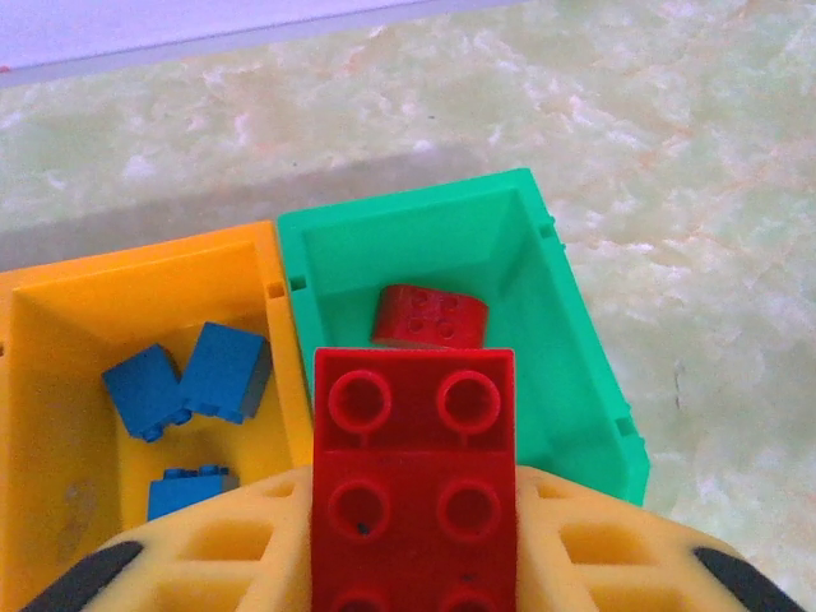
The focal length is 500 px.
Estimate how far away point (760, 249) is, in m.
0.313
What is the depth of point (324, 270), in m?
0.260
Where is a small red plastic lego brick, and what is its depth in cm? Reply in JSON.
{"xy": [417, 318], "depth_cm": 26.6}
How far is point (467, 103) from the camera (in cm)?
34.5
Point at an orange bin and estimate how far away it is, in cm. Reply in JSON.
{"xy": [74, 318], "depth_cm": 23.6}
